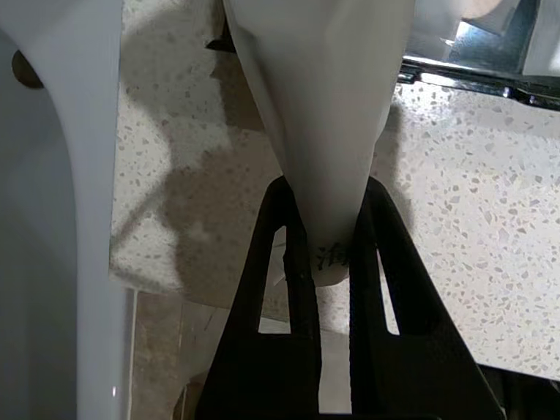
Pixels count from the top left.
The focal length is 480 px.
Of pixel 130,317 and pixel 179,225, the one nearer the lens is pixel 179,225.
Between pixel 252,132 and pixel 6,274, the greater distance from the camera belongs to pixel 6,274.
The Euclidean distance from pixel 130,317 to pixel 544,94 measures 0.540 meters.
